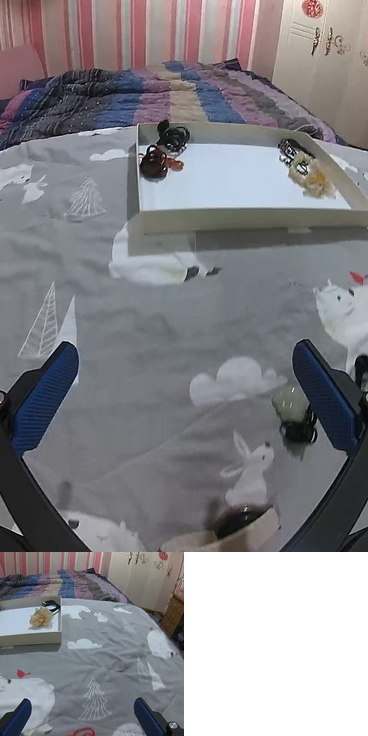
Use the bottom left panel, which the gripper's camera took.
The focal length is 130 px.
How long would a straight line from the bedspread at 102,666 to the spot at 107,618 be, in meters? ~0.206 meters
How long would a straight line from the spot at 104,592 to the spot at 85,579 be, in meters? ~0.645 meters
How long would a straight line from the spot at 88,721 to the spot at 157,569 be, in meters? ~2.821 meters
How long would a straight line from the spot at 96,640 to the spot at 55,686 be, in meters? ~0.161 meters
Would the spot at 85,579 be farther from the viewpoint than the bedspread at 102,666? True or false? True.
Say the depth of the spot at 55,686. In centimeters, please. 20.6 centimeters from the camera.
